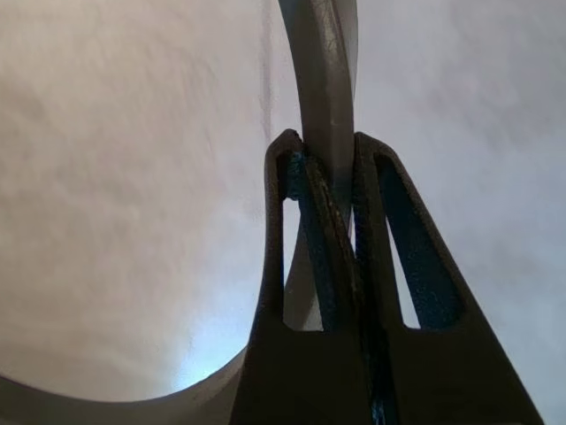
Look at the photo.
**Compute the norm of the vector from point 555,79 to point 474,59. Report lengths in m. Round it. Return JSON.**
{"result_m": 0.05}

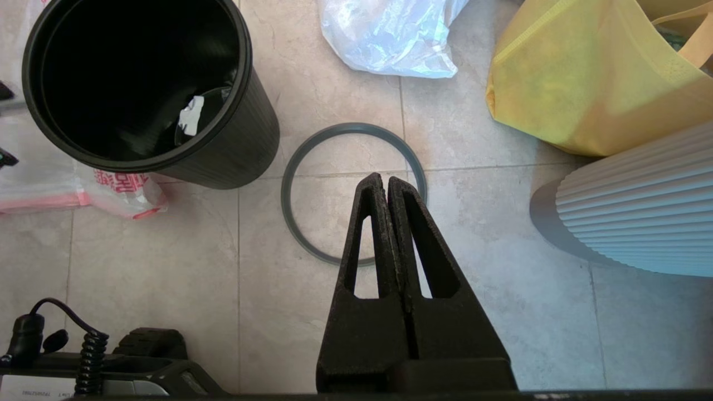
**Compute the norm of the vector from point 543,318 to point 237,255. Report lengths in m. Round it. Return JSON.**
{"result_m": 0.54}

